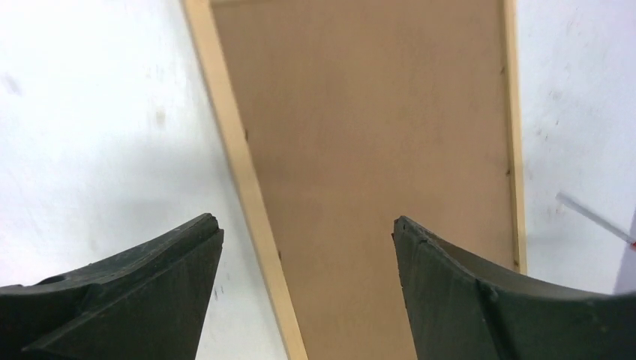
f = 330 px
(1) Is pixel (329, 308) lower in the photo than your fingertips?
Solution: yes
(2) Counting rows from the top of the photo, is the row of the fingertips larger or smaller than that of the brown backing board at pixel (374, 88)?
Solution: larger
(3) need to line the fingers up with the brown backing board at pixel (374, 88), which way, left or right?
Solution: right
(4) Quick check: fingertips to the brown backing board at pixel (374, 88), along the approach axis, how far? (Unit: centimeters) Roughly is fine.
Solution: 17cm
